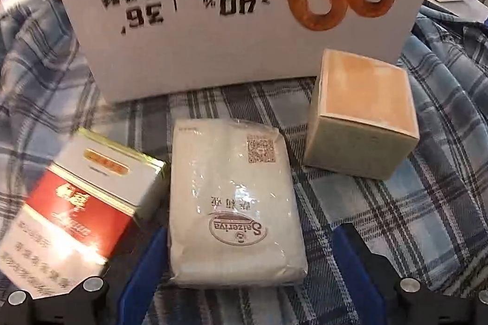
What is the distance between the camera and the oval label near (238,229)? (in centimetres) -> 10.8cm.
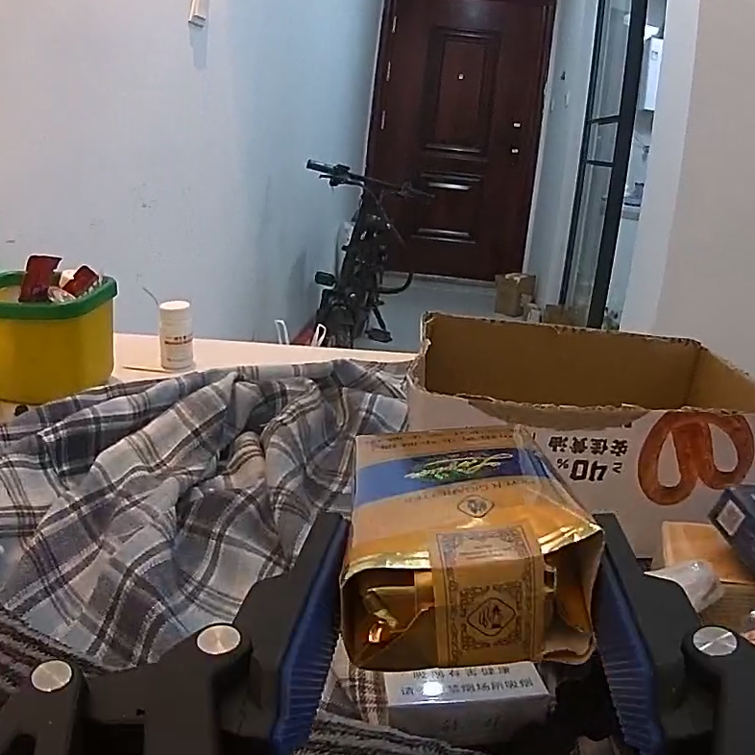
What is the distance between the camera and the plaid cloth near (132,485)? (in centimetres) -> 28.1cm.
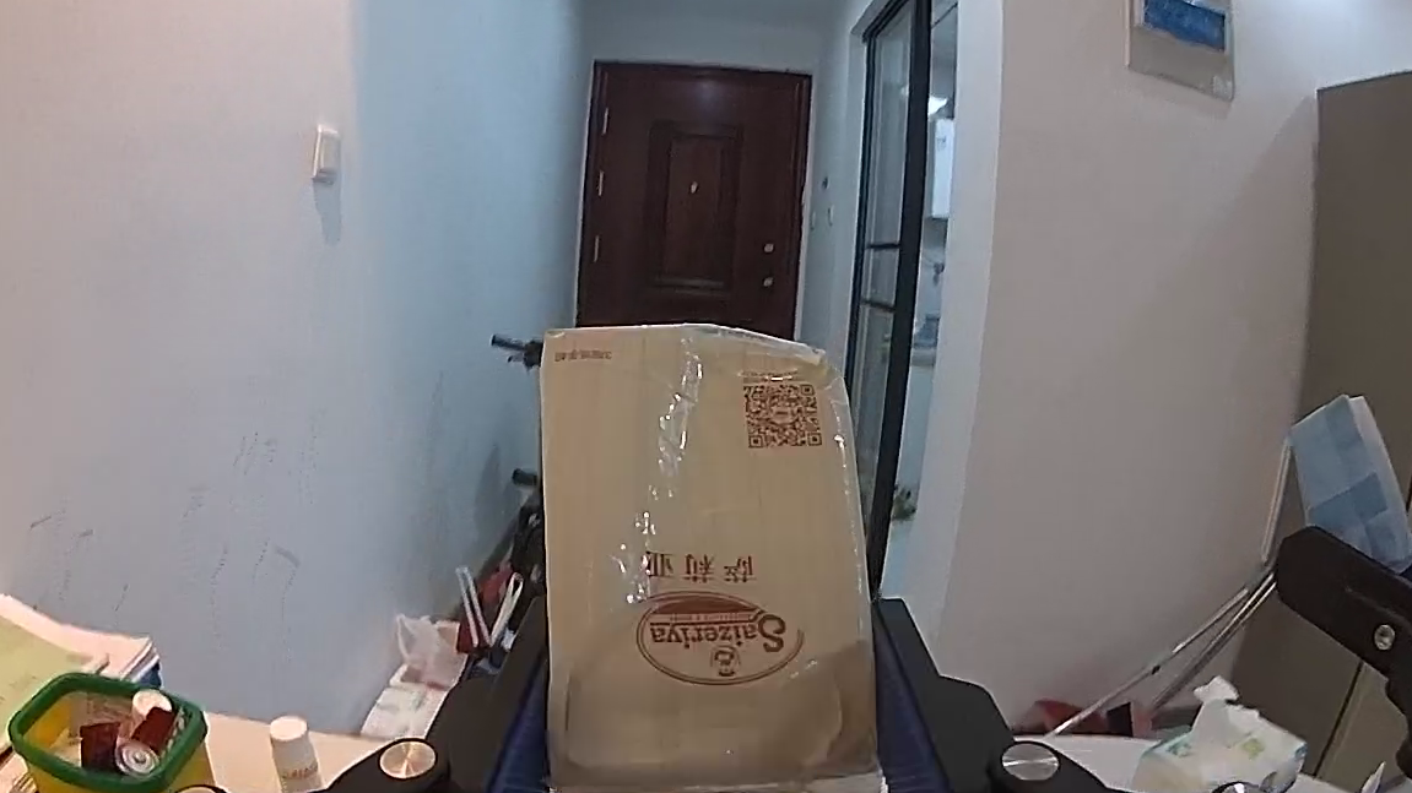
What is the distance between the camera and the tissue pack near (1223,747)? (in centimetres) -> 42.7cm.
